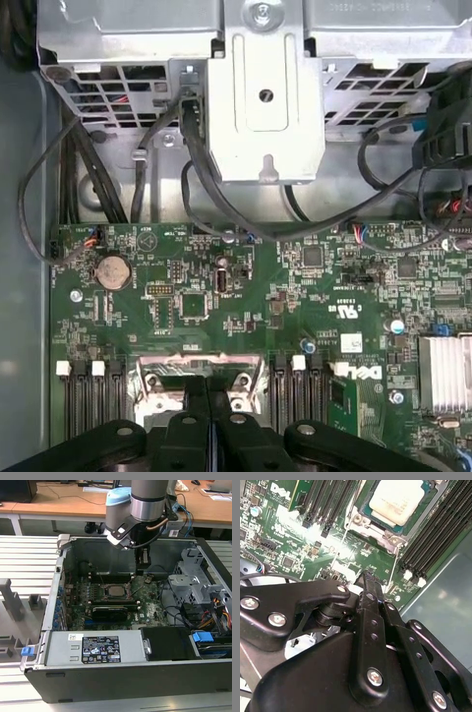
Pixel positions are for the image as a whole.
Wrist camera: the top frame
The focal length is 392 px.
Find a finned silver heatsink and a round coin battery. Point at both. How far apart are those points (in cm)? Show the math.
Finned silver heatsink: pixel (457, 372), depth: about 22.6 cm
Round coin battery: pixel (112, 272), depth: about 23.5 cm
Difference in the image plane: about 21.2 cm
Depth difference = 23.5 - 22.6 = 0.9 cm
Straight-line distance = sqrt(difference in the image plane^2 + depth difference^2) = sqrt(21.2^2 + 0.9^2) = 21.2 cm
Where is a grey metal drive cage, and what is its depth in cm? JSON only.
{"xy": [266, 89], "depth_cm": 16.3}
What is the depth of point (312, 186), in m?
0.26
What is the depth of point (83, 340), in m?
0.24
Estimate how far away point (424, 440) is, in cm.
23.3
